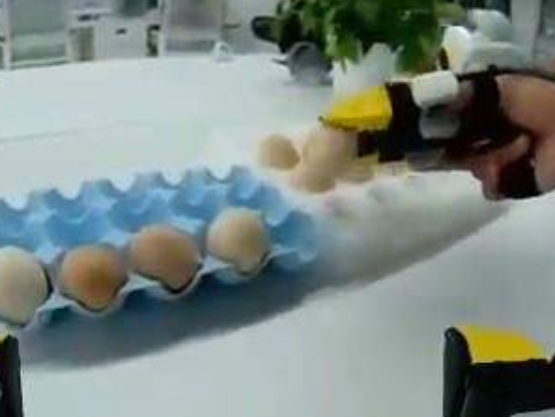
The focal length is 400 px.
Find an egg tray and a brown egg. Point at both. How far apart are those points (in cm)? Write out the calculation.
Egg tray: at (53, 221), depth ≈ 26.8 cm
Brown egg: at (240, 240), depth ≈ 24.0 cm
Difference across the image ≈ 13.5 cm
Depth difference = 26.8 - 24.0 = 2.8 cm
Straight-line distance = sqrt(difference across the image^2 + depth difference^2) = sqrt(13.5^2 + 2.8^2) = 13.8 cm
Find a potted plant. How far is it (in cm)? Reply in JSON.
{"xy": [376, 10], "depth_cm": 68.8}
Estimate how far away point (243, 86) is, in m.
0.868
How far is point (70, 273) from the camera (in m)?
0.202
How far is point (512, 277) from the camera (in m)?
0.270
